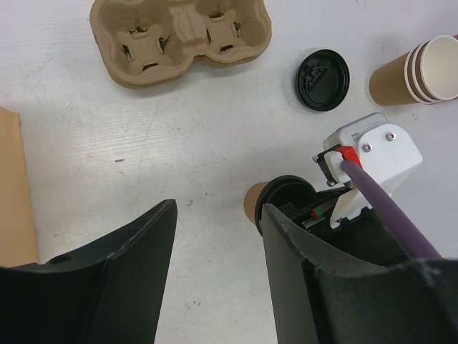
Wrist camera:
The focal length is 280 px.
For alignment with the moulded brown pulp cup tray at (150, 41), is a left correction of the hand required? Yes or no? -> yes
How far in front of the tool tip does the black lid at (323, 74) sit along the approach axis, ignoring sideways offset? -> 32.4 cm more.
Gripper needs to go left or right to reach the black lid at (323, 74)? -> Easy: right.
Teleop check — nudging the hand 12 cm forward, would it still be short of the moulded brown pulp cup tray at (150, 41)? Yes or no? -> yes
